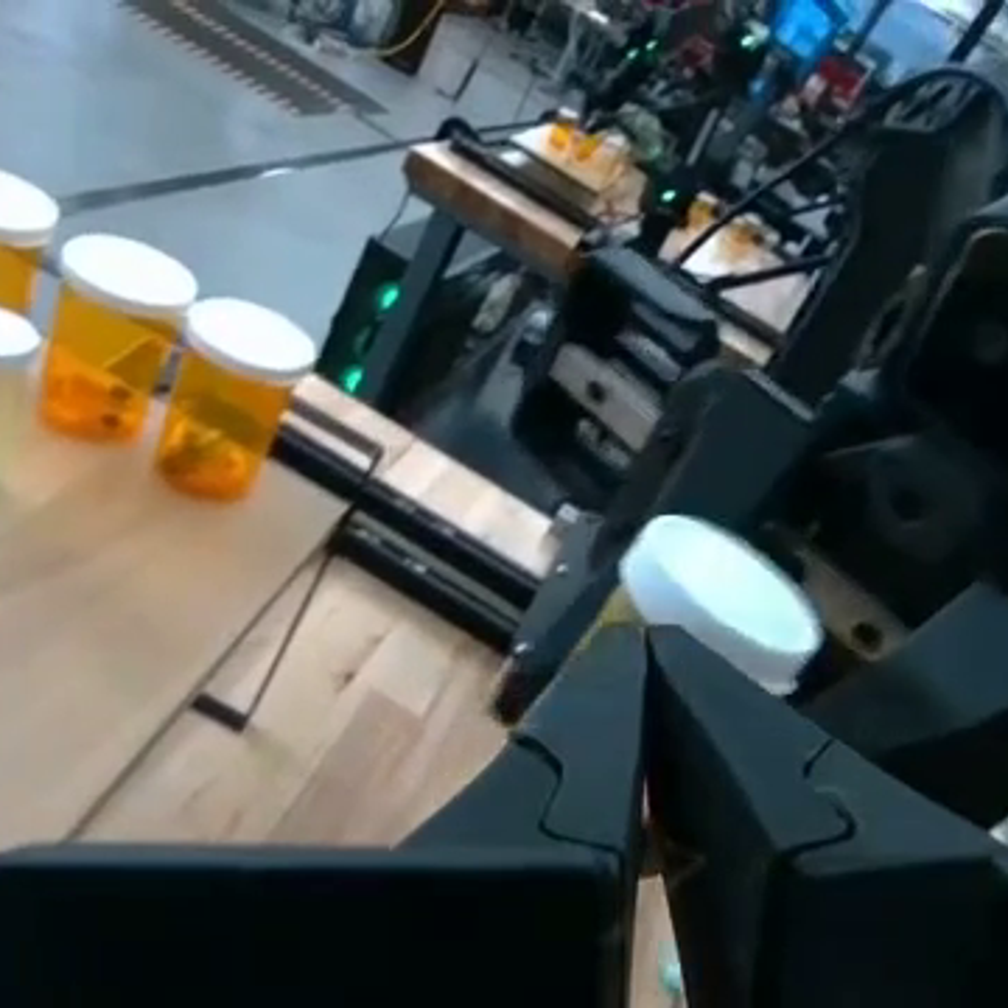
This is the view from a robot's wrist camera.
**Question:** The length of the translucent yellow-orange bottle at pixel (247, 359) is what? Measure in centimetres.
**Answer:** 7.4cm

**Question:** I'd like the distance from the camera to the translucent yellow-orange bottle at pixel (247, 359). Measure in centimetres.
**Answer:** 31.4cm

